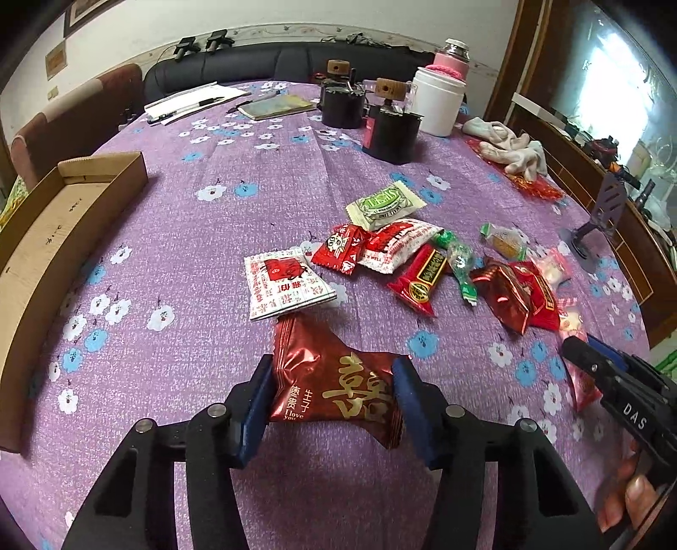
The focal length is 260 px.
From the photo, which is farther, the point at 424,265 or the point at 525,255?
the point at 525,255

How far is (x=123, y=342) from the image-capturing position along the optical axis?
11.7 centimetres

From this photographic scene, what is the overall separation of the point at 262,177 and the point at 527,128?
1343 mm

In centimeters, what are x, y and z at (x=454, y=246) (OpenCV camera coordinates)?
(8.6, -3.2, 17.1)

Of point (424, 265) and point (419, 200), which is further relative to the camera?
point (419, 200)

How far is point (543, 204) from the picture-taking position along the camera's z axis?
268 millimetres

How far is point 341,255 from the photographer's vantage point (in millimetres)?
157

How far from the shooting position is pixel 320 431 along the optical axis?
11.0cm

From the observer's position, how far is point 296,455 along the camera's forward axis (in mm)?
102

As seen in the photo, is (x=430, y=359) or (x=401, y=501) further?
(x=430, y=359)

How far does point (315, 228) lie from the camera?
18.3cm

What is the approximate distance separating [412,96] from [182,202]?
35.8cm

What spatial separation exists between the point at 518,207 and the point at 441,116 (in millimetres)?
196

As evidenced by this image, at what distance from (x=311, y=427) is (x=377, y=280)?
0.319 ft

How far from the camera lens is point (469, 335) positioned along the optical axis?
14.8 cm

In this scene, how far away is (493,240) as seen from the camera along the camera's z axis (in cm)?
19.2

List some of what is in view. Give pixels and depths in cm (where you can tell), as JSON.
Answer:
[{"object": "shallow cardboard box", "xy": [63, 220]}, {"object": "dark red foil snack packet", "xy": [334, 380], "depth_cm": 10.0}, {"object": "pink flask", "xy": [452, 59]}, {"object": "white tub", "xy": [436, 101], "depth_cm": 28.9}]

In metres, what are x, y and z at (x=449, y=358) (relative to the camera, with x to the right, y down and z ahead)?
(0.067, 0.039, 0.138)
